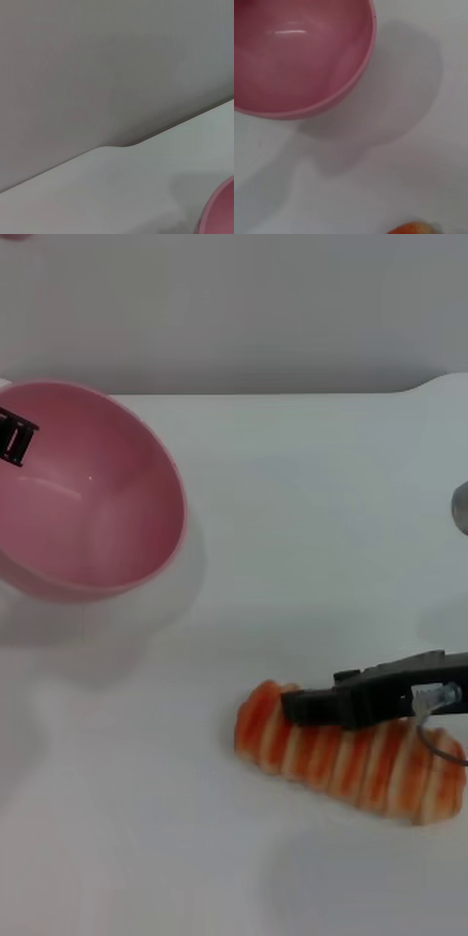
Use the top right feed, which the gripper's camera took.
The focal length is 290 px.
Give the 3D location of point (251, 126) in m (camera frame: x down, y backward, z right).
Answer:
(0.011, -0.354, -0.116)

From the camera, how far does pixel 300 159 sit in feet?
1.100

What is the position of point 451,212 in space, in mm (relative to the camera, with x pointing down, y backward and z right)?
(90, -275, 94)

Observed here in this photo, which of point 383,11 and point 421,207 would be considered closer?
point 421,207

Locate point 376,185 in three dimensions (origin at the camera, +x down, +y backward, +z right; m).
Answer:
(0.069, -0.298, 0.025)

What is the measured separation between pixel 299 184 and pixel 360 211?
0.237 feet

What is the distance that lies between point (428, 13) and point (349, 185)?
23.2cm

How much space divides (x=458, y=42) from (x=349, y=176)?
0.196 metres

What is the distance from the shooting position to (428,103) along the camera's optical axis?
1.033 ft

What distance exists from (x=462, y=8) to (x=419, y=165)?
204mm

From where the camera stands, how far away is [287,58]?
1.113 ft

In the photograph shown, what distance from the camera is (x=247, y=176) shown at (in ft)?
1.095

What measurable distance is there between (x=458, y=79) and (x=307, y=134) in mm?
178

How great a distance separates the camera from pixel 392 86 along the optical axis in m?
0.339

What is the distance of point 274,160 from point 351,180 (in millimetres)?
94

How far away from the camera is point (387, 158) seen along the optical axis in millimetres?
304

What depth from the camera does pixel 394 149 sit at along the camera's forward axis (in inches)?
12.01

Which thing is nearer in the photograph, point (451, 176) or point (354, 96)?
point (451, 176)

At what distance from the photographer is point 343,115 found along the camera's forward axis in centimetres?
34.0

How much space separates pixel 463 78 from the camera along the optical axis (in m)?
0.312
